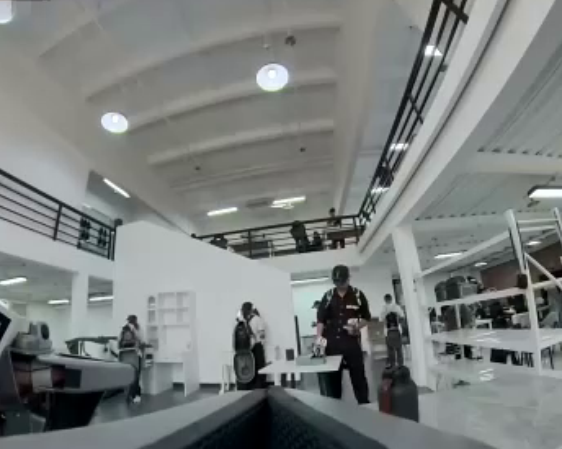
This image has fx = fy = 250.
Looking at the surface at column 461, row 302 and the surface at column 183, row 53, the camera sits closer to the surface at column 461, row 302.
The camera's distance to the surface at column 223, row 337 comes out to 4.01 metres.
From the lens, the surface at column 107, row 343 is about 3.30 metres away.
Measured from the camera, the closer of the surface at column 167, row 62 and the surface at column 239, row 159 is the surface at column 167, row 62.
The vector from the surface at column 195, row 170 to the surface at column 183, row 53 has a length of 3.74 metres.
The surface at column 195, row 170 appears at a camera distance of 7.53 metres.
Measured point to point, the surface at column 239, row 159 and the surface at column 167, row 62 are 3.37 metres apart.
